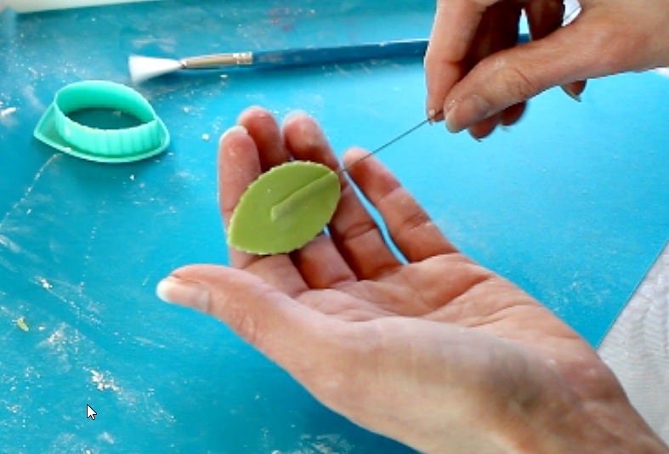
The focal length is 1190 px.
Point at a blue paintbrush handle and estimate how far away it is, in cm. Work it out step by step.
Pixel: (344, 54)
Endpoints: (252, 62), (528, 39)
Apparent size = √((528 − 252)² + (62 − 39)²) = 277 px
Physical size ≈ 14.8 cm
Depth = focal length × physical size / apparent size = 1190 × 14.8 / 277 = 63.6 cm
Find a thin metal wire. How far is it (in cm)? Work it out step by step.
Pixel: (384, 145)
Endpoints: (337, 173), (430, 119)
Apparent size = √((430 − 337)² + (173 − 119)²) = 108 px
Physical size ≈ 5.2 cm
Depth = focal length × physical size / apparent size = 1190 × 5.2 / 108 = 57.3 cm
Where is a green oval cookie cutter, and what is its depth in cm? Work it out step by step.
Pixel: (100, 137)
Endpoints: (42, 115), (168, 133)
Apparent size = √((168 − 42)² + (133 − 115)²) = 127 px
Physical size ≈ 6.1 cm
Depth = focal length × physical size / apparent size = 1190 × 6.1 / 127 = 57.2 cm
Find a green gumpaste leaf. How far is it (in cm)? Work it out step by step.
Pixel: (284, 208)
Endpoints: (229, 244), (336, 173)
Apparent size = √((336 − 229)² + (244 − 173)²) = 128 px
Physical size ≈ 5.4 cm
Depth = focal length × physical size / apparent size = 1190 × 5.4 / 128 = 50.2 cm
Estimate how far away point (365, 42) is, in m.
0.657
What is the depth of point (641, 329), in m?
0.529
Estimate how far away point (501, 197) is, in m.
0.578
